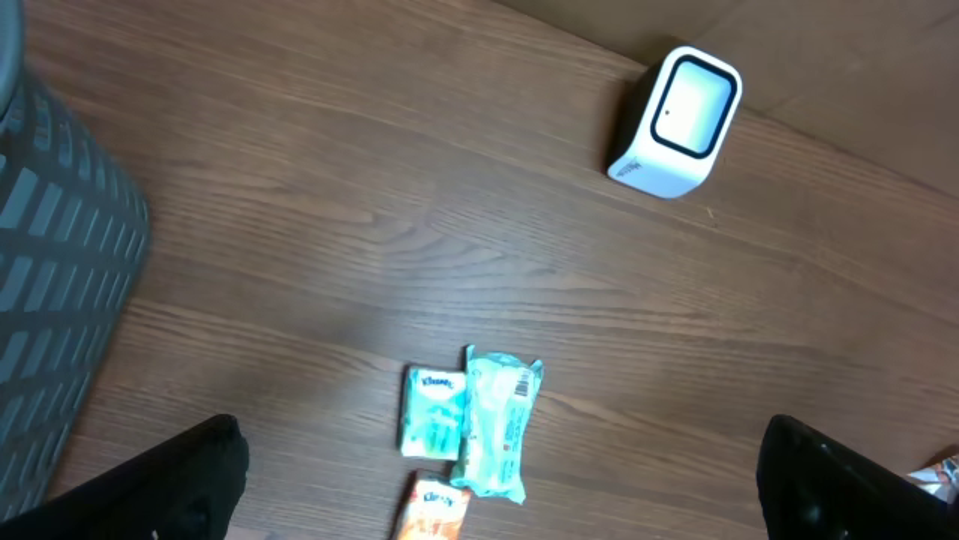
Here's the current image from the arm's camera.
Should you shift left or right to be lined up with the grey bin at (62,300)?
left

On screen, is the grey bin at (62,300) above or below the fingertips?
above

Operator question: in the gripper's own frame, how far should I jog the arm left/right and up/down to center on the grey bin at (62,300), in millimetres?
left by 240; down by 65

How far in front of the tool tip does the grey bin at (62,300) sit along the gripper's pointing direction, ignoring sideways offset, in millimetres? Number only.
169

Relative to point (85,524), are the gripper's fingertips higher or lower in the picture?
higher

